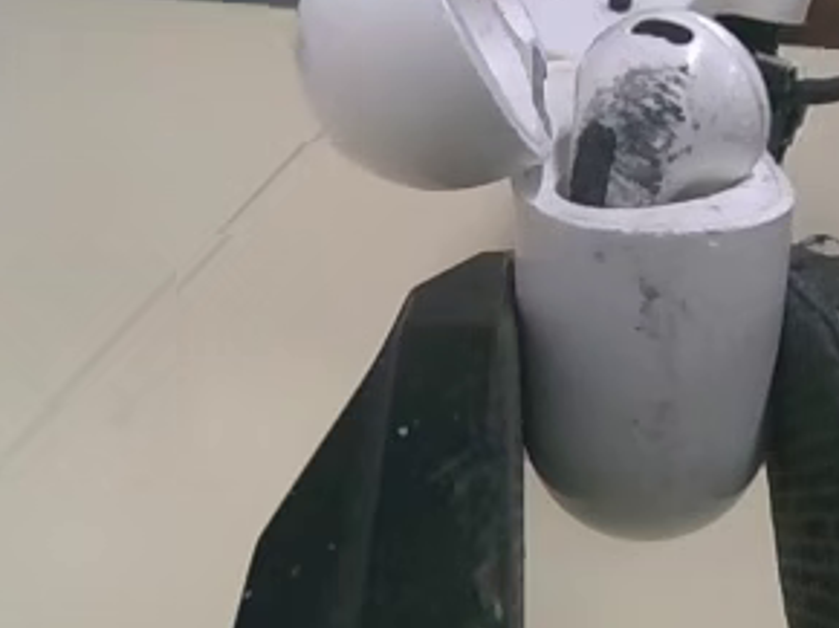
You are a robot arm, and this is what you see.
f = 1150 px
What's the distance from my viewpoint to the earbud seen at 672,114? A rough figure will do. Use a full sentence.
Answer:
Looking through the camera, the earbud seen at 672,114 is about 8 centimetres away.
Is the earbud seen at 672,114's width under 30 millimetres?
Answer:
yes
